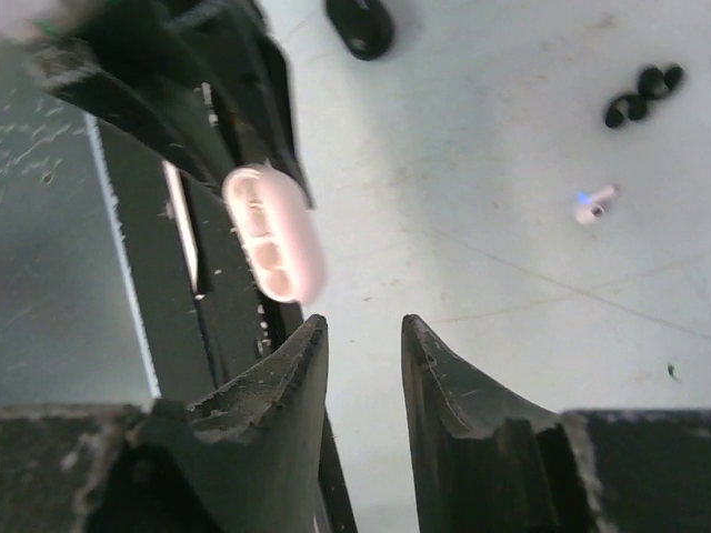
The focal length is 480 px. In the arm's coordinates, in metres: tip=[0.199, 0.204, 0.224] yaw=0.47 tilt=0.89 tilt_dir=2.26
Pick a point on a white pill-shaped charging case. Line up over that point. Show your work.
White pill-shaped charging case: pixel (264, 197)
Going straight down, the gripper lands at: (445, 284)
Offset right in the picture ≈ -0.059 m
Offset up in the picture ≈ 0.049 m
Picture right, in the arm's axes = (cos(yaw), sin(yaw)) = (cos(0.47), sin(0.47)) = (0.892, 0.453)
Picture up, in the arm's axes = (-sin(yaw), cos(yaw)) = (-0.453, 0.892)
Move = offset right × picture right + offset up × picture up = -0.059 × (0.892, 0.453) + 0.049 × (-0.453, 0.892) = (-0.075, 0.017) m
New position = tip + move = (0.199, 0.204) + (-0.075, 0.017) = (0.124, 0.221) m
Length of the move = √((-0.075)² + 0.017²) = 0.077 m
Already lined up (within 0.02 m)? 0.077 ≥ 0.02, so no
